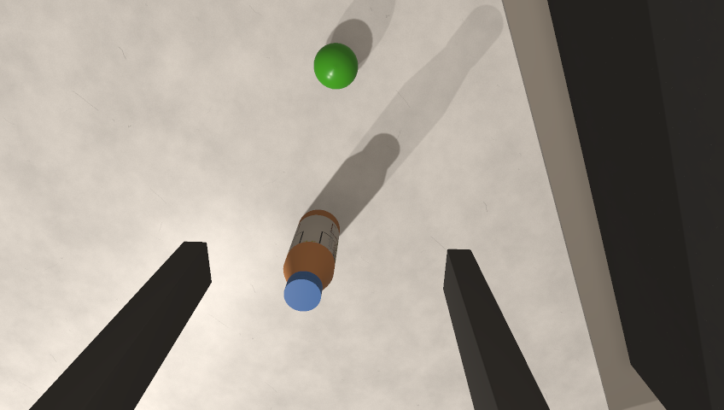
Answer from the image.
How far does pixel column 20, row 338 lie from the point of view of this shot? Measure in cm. 53.8 cm, roughly.
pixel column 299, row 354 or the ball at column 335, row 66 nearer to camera It looks like the ball at column 335, row 66 is nearer.
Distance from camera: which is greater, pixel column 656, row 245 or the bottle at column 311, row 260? It's pixel column 656, row 245.
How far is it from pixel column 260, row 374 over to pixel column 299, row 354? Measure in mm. It comes to 58 mm.
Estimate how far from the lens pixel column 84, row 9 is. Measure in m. Pixel column 84, row 9 sits about 0.407 m away.
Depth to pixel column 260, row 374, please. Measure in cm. About 55.3 cm from the camera.
